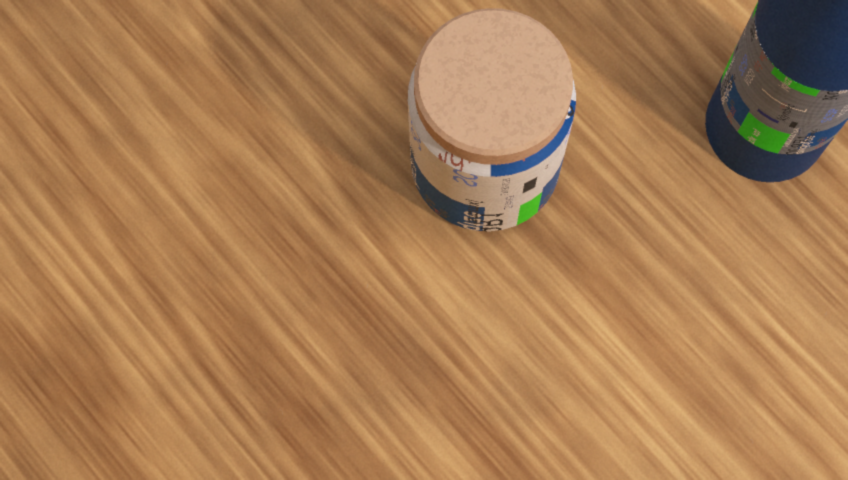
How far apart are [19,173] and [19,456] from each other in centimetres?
13.9

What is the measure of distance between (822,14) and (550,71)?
11.3 cm

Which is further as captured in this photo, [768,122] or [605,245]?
[605,245]

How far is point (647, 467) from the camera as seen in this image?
65.5 centimetres

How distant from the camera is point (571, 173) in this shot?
69.6cm

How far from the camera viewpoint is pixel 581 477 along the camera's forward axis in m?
0.654

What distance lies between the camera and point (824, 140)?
647mm

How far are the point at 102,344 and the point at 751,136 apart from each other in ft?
1.040

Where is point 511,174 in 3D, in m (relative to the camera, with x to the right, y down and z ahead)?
(0.037, -0.028, 0.605)

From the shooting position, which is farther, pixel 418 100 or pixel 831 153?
pixel 831 153

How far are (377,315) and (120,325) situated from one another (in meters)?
0.122

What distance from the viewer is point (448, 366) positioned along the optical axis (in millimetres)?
669

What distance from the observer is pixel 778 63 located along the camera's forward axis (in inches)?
22.94

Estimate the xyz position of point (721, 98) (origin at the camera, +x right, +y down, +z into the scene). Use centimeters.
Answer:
(13.8, -6.6, 66.3)

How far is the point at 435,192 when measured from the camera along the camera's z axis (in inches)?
25.81

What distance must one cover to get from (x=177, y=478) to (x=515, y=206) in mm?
199

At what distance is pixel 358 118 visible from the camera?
70.5 centimetres

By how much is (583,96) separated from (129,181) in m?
0.227

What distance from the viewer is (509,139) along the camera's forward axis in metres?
0.589

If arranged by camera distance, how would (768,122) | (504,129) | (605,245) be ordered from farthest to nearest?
(605,245)
(768,122)
(504,129)

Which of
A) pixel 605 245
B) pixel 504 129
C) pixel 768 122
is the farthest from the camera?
pixel 605 245

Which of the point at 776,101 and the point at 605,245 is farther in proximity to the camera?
the point at 605,245

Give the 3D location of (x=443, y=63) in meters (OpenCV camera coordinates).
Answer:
(0.008, -0.074, 0.599)
